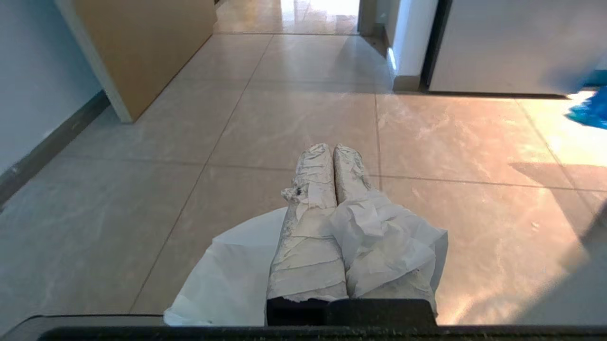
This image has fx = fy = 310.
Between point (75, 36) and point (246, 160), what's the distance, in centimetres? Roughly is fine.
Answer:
72 cm
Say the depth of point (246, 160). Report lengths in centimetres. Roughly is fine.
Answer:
111 cm
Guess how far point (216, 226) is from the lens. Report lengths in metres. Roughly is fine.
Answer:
0.91 m
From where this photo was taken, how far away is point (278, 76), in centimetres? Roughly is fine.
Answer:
157 cm
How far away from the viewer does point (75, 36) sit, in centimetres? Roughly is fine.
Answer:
105 cm
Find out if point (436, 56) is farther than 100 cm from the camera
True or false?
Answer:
true
